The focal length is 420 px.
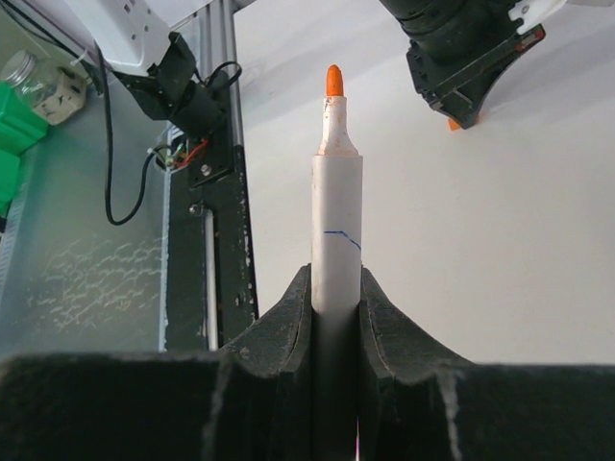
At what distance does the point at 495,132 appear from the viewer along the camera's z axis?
1.271ft

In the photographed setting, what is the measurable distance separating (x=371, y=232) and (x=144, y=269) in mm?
307

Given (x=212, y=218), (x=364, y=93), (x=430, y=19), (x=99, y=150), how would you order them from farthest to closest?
(x=99, y=150), (x=212, y=218), (x=364, y=93), (x=430, y=19)

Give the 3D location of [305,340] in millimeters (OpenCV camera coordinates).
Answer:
(0, 23, 86)

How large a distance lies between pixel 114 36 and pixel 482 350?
0.453 meters

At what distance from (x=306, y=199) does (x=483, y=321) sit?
0.758ft

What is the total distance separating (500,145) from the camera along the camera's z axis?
37.9 centimetres

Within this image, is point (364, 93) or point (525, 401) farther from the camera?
point (364, 93)

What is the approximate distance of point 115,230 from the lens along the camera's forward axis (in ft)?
2.001

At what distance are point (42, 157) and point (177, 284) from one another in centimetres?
50.7

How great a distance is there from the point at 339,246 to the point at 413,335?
1.05 inches

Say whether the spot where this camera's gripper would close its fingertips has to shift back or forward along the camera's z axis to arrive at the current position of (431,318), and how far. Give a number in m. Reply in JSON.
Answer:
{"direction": "forward", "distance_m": 0.198}

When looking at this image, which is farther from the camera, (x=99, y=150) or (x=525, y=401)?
(x=99, y=150)

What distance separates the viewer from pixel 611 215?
30.9 centimetres

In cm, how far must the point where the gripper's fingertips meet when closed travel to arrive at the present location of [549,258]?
25.1

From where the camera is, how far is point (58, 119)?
822mm

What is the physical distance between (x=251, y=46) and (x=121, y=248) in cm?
35.6

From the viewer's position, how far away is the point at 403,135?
0.439m

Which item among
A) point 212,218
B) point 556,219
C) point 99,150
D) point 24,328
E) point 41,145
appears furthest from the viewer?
point 41,145

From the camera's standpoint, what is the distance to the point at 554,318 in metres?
0.300

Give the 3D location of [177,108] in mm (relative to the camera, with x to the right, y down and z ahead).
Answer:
(-162, -154, 532)

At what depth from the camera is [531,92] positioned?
385mm

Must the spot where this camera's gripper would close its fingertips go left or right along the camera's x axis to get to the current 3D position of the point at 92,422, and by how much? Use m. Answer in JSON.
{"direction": "left", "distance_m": 0.027}

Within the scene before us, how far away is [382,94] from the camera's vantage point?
47.8 cm

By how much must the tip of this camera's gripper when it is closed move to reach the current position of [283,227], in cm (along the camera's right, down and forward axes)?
(-3.6, -2.1, 31.9)

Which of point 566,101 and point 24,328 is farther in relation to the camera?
point 24,328

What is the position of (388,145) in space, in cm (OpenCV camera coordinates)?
(8.9, -9.2, 44.3)
